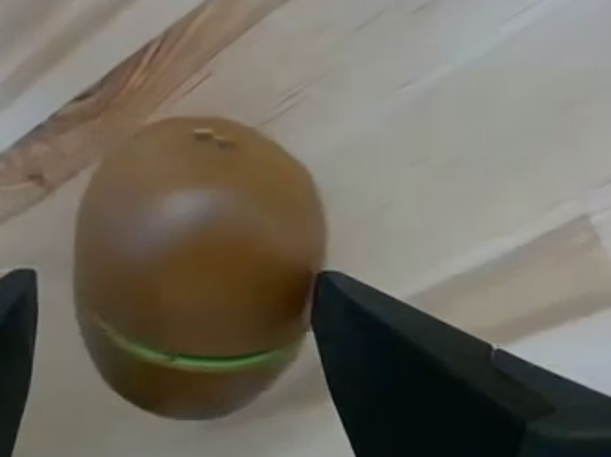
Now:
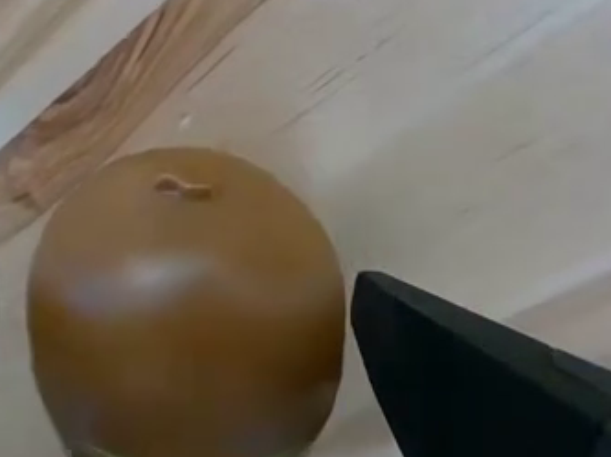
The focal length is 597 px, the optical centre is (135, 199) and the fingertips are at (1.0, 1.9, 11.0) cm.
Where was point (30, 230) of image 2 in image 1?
[43, 203]
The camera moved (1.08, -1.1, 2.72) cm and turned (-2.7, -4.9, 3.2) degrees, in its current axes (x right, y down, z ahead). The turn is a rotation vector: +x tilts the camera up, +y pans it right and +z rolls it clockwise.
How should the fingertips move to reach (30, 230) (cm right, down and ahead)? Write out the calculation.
Match in image 1: (43, 203)
Lens distortion: small
Corrected for the turn = (43, 203) rotated by (2.7, 4.9, -3.2) degrees = (94, 179)
Shift in x = 94 - 30 = 64 px
Pixels from centre = 94 - 135 = -41 px
Depth = (focal length × move right - pixels from centre × move ahead) / shift = (597 × 1.08 - (-41) × 2.72) / 64 = (644.76 - (-111.52)) / 64 = 756.28 / 64 = 11.8 cm
Right of the camera = (x - centre x) × depth / focal length = (30 - 135) × 11.8 / 597 = -2.1 cm
Down from the camera = (y - centre y) × depth / focal length = (230 - 199) × 11.8 / 597 = 0.6 cm
Offset = (right, down, depth) - fingertips = (-2.1, 0.6, 11.8) - (1.0, 1.9, 11.0) = (-3.1, -1.3, 0.8) cm
Would the fingertips close on that exact spot? maybe
